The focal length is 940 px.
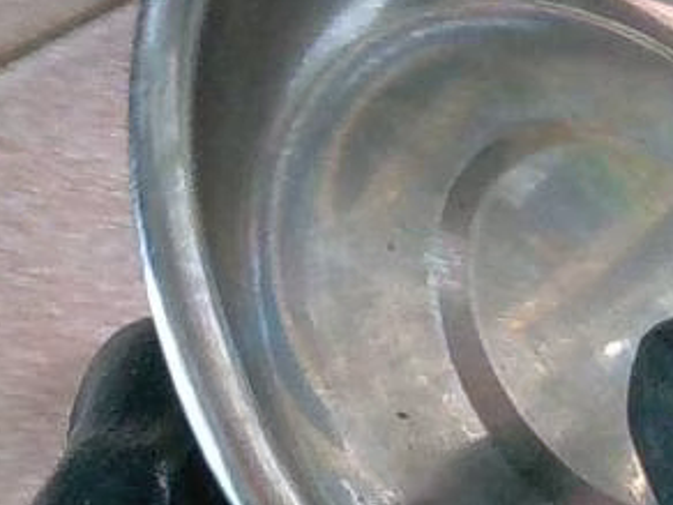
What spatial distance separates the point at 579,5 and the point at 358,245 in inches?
2.69

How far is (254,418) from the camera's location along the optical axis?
0.07m

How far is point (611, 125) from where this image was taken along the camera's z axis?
0.526 ft

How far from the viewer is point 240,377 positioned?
0.07m

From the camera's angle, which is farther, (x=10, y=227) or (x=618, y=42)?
(x=618, y=42)

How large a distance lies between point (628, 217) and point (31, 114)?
0.09 meters

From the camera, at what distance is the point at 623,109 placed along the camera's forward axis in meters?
0.16

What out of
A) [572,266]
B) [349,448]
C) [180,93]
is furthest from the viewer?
[572,266]

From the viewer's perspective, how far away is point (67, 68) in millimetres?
131

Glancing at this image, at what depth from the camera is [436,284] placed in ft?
0.44

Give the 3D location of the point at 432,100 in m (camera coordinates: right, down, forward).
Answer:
(0.015, -0.023, 0.147)

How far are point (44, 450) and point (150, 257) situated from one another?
0.135 feet

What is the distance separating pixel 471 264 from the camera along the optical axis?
0.14 metres

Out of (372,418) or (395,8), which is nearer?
(372,418)

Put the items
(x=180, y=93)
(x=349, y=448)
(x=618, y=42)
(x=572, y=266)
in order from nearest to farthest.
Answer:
(x=180, y=93)
(x=349, y=448)
(x=572, y=266)
(x=618, y=42)

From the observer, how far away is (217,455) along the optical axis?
0.07 meters

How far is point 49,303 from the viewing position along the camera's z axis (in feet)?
0.38

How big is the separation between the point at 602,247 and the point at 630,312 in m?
0.01

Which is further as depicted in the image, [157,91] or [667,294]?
[667,294]

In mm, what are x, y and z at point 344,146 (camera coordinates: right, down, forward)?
(1, -15, 136)

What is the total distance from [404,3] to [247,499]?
3.92 inches

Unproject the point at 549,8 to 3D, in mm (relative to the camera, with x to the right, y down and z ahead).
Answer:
(37, -42, 163)
